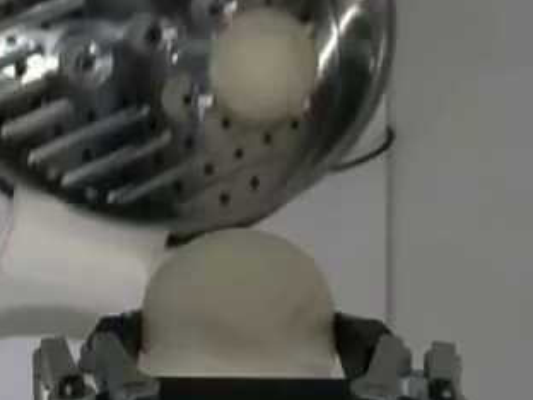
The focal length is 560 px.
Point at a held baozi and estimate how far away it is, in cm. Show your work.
Pixel: (234, 300)
Endpoints: (143, 302), (333, 305)
Apparent size = sqrt((333 - 143)^2 + (305 - 302)^2) = 190 px
Physical size ≈ 7.9 cm
Depth = focal length * physical size / apparent size = 560 * 7.9 / 190 = 23.3 cm
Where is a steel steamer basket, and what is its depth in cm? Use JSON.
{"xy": [135, 40], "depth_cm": 39.4}
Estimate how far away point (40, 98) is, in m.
0.370
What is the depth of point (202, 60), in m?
0.401
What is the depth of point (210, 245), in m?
0.239
